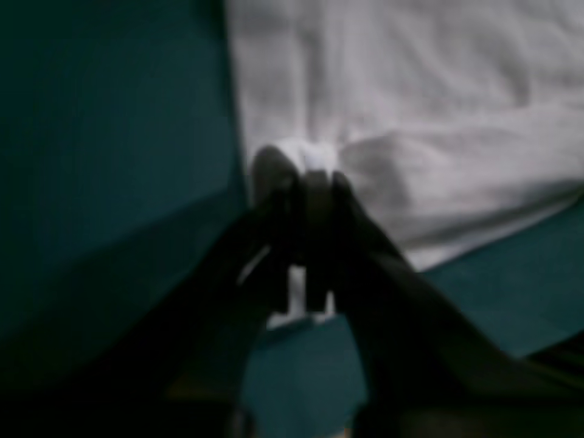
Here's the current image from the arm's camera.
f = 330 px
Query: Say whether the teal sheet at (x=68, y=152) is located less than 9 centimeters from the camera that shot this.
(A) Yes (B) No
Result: (B)
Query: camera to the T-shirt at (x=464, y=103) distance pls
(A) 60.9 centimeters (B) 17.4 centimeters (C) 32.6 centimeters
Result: (B)
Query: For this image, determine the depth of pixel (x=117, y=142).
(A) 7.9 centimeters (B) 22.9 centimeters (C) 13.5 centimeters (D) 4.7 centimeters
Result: (C)
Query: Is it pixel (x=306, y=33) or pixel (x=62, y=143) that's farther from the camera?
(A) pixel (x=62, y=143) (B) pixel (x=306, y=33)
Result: (B)
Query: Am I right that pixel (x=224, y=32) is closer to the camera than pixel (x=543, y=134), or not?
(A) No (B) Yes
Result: (B)
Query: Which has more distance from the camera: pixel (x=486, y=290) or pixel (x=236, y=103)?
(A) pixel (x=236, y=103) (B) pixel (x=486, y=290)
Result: (B)
